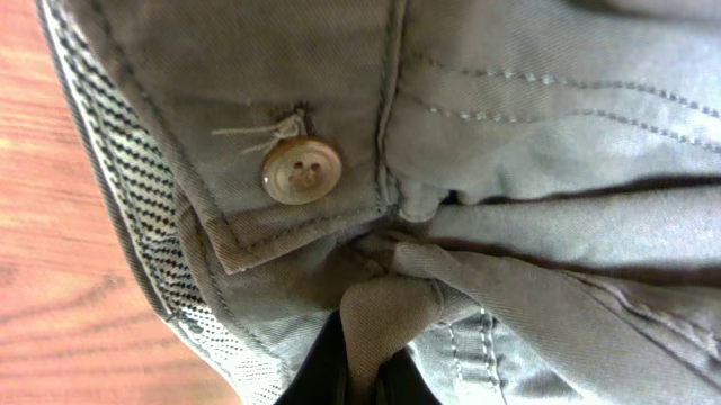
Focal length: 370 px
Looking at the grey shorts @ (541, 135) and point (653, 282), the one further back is point (653, 282).
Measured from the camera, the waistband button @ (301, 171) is 99 millimetres away.
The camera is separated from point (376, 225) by 113 millimetres.
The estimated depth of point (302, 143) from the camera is 95 millimetres.
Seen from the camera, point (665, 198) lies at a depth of 108 millimetres.
